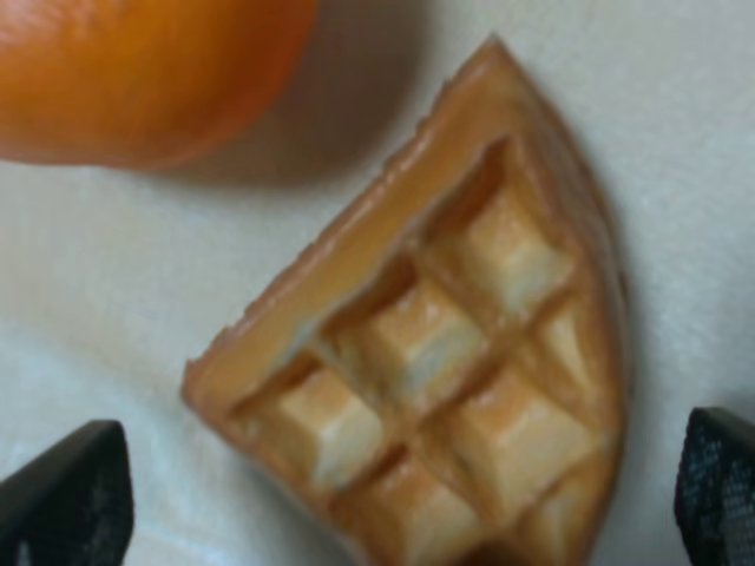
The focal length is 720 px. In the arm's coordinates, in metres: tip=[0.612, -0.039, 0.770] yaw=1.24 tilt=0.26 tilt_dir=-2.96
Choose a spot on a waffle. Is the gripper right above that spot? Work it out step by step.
Waffle: at (448, 377)
Where the gripper would land: (394, 462)
Gap right in the image ≈ 0.009 m
Gap up in the image ≈ 0.017 m
Image right, in the arm's axes = (cos(yaw), sin(yaw)) = (cos(1.24), sin(1.24)) = (0.325, 0.946)
Image up, in the arm's axes = (-sin(yaw), cos(yaw)) = (-0.946, 0.325)
Move = gap right * image right + gap up * image up = 0.009 * (0.325, 0.946) + 0.017 * (-0.946, 0.325) = (-0.013, 0.014) m
Goal = tip + move = (0.612, -0.039) + (-0.013, 0.014) = (0.599, -0.025) m
Length of the move = sqrt((-0.013)^2 + 0.014^2) = 0.019 m
Lined up (within 0.02 m)? 0.019 < 0.02, so yes
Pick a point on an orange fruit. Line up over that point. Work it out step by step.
Orange fruit: at (142, 71)
Where the gripper would land: (394, 462)
Gap right in the image ≈ -0.034 m
Gap up in the image ≈ 0.061 m
Image right, in the arm's axes = (cos(yaw), sin(yaw)) = (cos(1.24), sin(1.24)) = (0.325, 0.946)
Image up, in the arm's axes = (-sin(yaw), cos(yaw)) = (-0.946, 0.325)
Move = gap right * image right + gap up * image up = -0.034 * (0.325, 0.946) + 0.061 * (-0.946, 0.325) = (-0.069, -0.012) m
Goal = tip + move = (0.612, -0.039) + (-0.069, -0.012) = (0.543, -0.051) m
Length of the move = sqrt((-0.069)^2 + (-0.012)^2) = 0.070 m
Lined up to begin with (within 0.02 m)? 0.070 >= 0.02, so no
